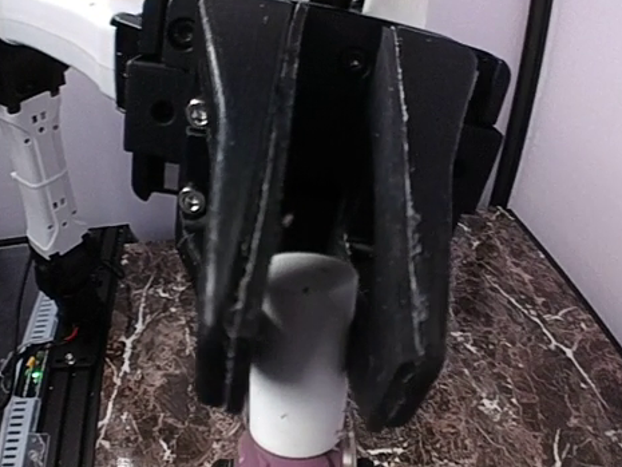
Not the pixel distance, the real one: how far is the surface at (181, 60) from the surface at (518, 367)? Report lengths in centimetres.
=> 57.5 centimeters.
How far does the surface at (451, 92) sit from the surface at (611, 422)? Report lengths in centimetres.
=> 58.8 centimeters.
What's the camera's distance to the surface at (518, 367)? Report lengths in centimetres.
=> 54.2 centimeters.
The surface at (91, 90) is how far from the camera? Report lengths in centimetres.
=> 63.0 centimeters.
